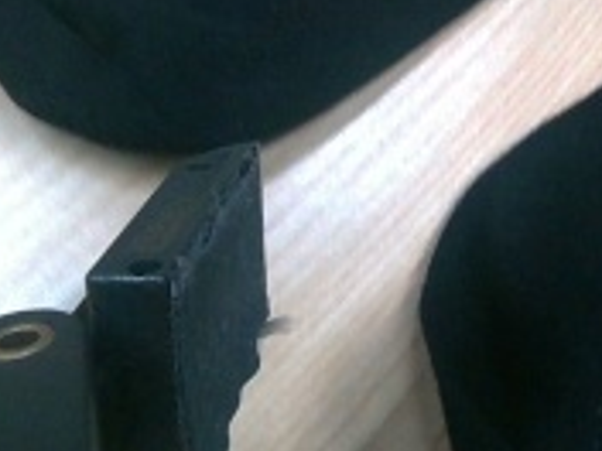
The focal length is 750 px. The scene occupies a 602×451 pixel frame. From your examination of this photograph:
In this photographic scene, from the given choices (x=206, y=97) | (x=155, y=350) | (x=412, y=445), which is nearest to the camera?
(x=155, y=350)

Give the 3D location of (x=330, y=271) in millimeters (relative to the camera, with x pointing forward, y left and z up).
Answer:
(142, -6, -9)

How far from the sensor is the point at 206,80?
152 millimetres

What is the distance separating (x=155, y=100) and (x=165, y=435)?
0.087m

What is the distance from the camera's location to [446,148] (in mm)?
153

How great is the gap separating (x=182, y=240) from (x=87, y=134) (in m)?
0.077

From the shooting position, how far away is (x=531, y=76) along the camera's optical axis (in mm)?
161

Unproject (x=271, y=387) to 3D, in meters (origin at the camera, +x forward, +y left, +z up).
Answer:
(0.133, 0.005, -0.028)

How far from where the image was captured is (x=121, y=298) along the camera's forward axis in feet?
0.240

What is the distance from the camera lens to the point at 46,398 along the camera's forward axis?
2.58 inches

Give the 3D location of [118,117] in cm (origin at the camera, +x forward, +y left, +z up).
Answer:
(14.8, 3.5, 2.1)

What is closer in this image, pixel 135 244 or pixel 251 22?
pixel 135 244

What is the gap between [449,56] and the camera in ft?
0.533

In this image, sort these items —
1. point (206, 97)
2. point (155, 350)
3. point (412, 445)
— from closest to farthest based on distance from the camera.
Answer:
1. point (155, 350)
2. point (412, 445)
3. point (206, 97)

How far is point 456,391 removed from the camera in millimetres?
133

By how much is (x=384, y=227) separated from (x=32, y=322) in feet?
0.269

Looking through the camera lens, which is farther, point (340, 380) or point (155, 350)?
point (340, 380)

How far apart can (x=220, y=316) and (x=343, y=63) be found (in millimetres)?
86

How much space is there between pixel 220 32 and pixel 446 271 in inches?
2.67

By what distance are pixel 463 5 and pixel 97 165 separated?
88 millimetres

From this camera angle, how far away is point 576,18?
0.168 m

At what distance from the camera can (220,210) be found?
0.089 metres
